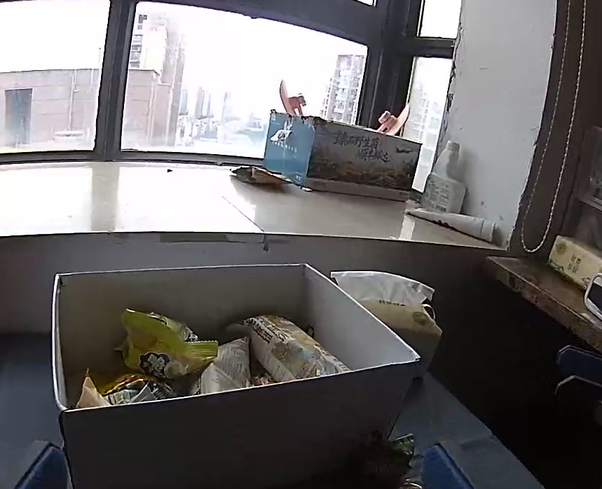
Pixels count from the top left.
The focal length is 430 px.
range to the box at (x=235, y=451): 28.5 cm.
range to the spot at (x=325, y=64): 115.9 cm.
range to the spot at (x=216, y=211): 64.3 cm.
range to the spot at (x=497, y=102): 85.9 cm.
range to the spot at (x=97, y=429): 22.2 cm.
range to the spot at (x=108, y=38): 85.9 cm.
